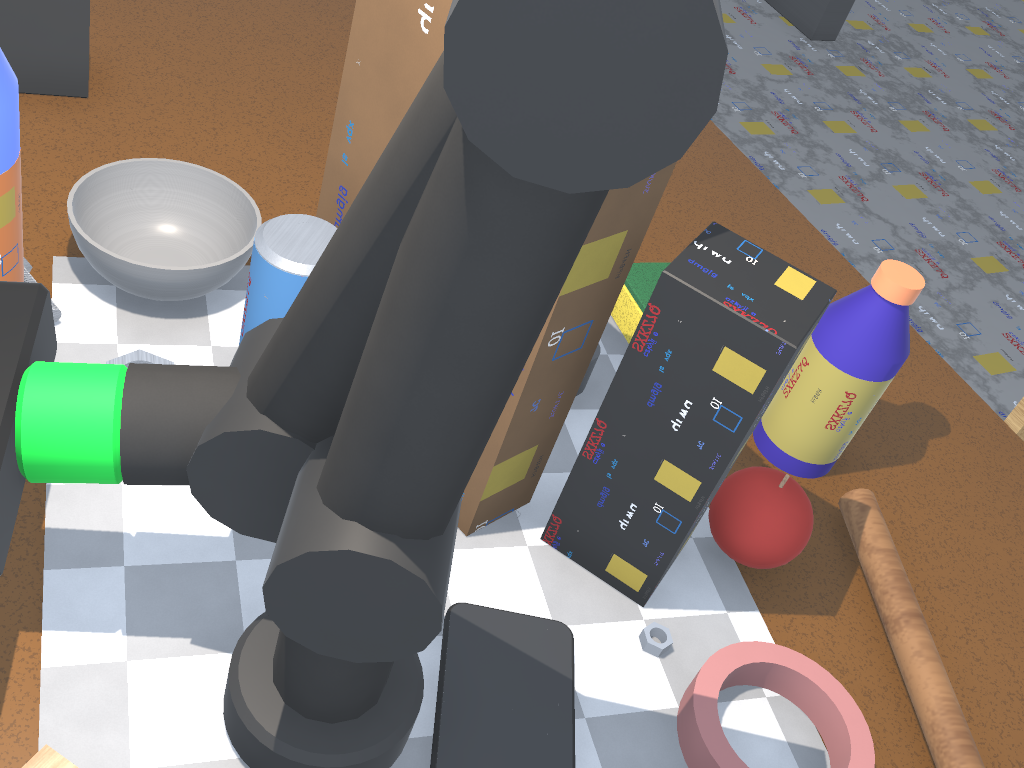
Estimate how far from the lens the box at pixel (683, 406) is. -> 56.2cm
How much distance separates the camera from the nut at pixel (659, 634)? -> 63.2cm
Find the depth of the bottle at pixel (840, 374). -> 71.5cm
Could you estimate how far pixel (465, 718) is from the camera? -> 55.4cm
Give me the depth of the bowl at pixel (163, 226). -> 76.5cm
